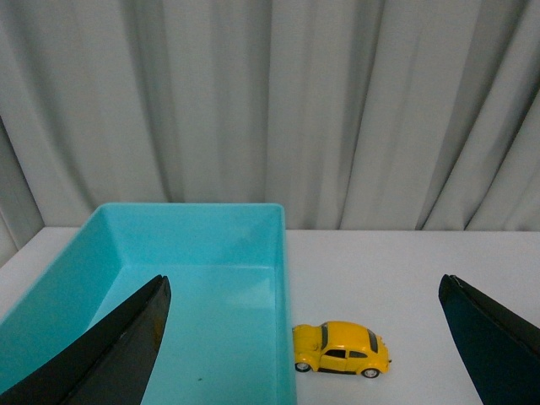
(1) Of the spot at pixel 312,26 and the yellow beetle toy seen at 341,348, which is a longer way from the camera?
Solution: the spot at pixel 312,26
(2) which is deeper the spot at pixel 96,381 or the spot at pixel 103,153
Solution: the spot at pixel 103,153
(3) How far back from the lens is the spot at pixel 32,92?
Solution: 0.439 meters
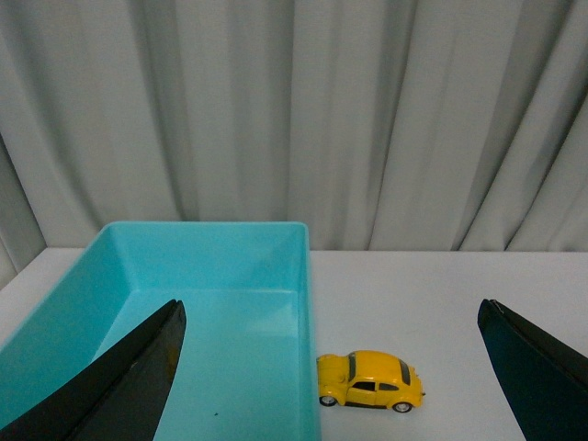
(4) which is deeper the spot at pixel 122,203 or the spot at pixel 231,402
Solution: the spot at pixel 122,203
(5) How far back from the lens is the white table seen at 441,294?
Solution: 0.499 meters
